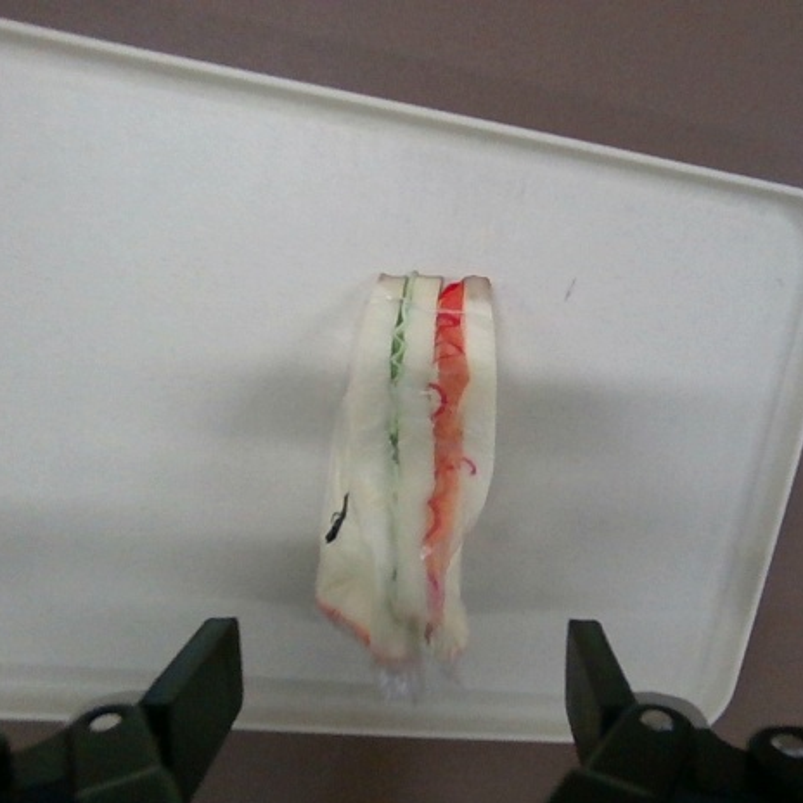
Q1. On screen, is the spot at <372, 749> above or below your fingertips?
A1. Below.

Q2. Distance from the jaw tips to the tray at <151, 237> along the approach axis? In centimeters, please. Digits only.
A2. 10.5

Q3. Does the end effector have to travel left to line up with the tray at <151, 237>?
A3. Yes.

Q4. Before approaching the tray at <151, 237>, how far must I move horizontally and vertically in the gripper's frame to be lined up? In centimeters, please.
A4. 10.2 left / 10.6 up

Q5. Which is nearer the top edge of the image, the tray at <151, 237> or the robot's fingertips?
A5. The tray at <151, 237>.

